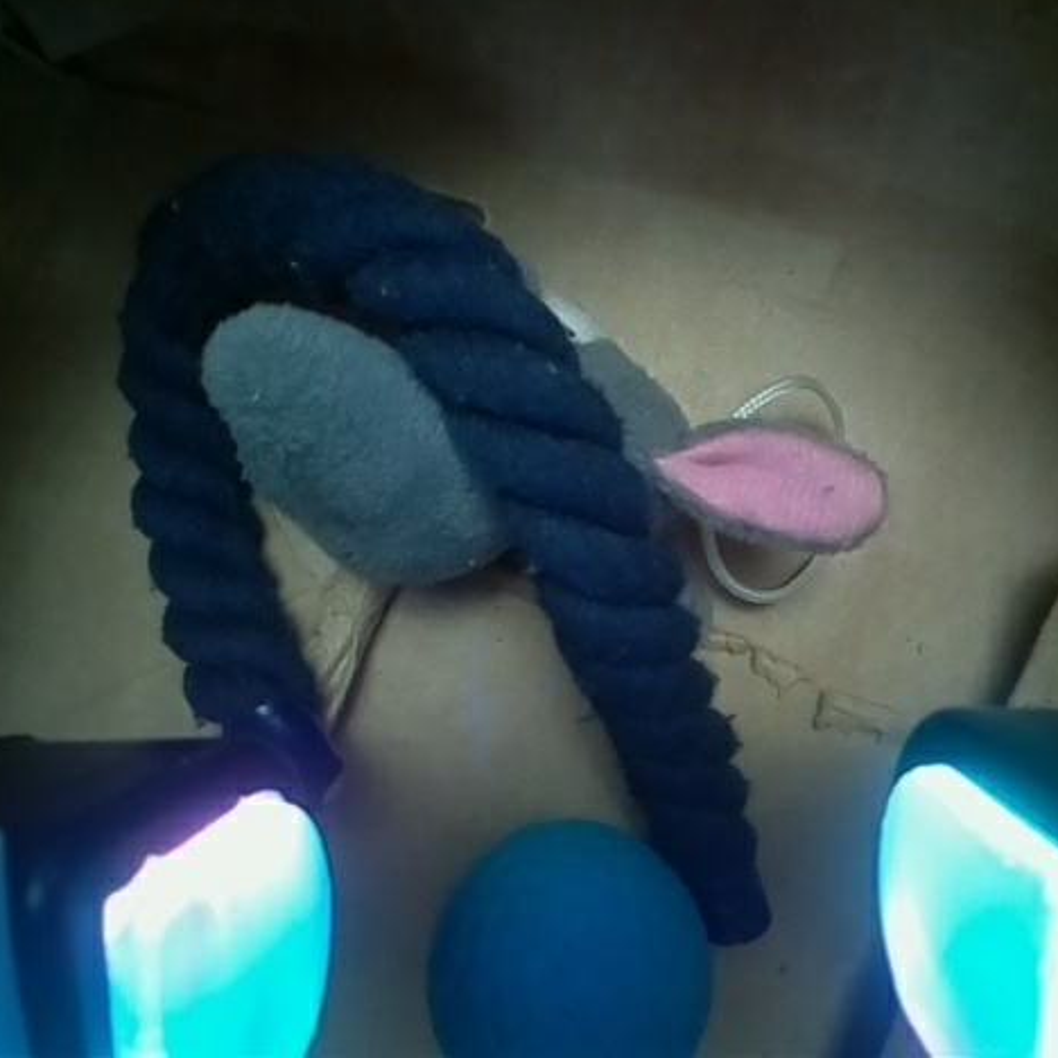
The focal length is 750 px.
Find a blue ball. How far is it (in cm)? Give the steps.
Pixel: (570, 941)
Edge pixels: (435, 939), (706, 939)
Size in the image = 706 - 435 = 271 px
True size ≈ 3.7 cm
Distance from the camera = focal length · true size / size in the image = 750 · 3.7 / 271 = 10.2 cm
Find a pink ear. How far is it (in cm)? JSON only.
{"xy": [783, 489], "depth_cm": 9.0}
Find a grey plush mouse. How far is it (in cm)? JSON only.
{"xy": [342, 448], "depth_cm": 7.8}
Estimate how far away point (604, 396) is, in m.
0.082
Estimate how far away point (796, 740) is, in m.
0.124
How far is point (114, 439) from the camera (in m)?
0.129
